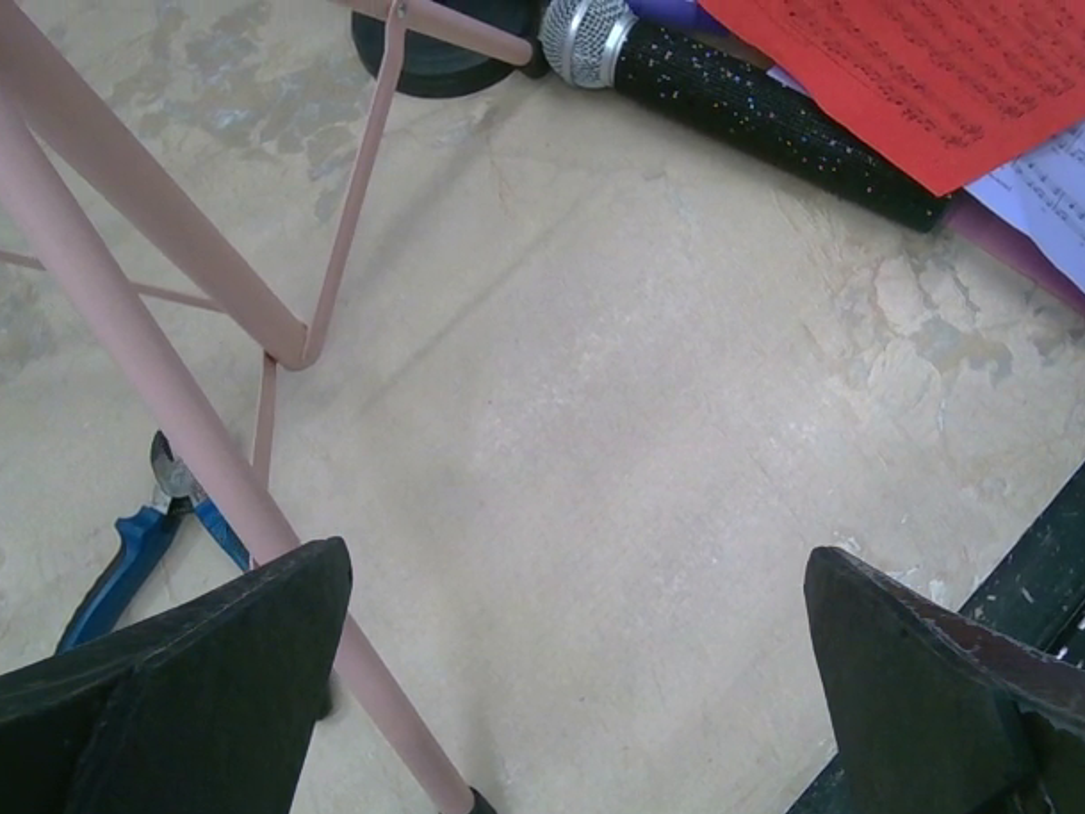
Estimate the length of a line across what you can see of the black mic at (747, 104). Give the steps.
Real size ≈ 3.6 cm
Opposite edges: (731, 142), (761, 72)
Size in pixels = sqrt((761 - 731)^2 + (142 - 72)^2) = 76 px
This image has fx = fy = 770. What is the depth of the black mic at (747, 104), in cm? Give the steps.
Distance from the camera = focal length * real size / size in pixels = 770 * 3.6 / 76 = 36.5 cm
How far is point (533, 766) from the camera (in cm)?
31.9
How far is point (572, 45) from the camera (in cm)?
40.1
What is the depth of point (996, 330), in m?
0.379
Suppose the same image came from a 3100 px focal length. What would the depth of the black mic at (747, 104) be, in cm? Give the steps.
Distance from the camera = focal length * real size / size in pixels = 3100 * 3.6 / 76 = 146.8 cm
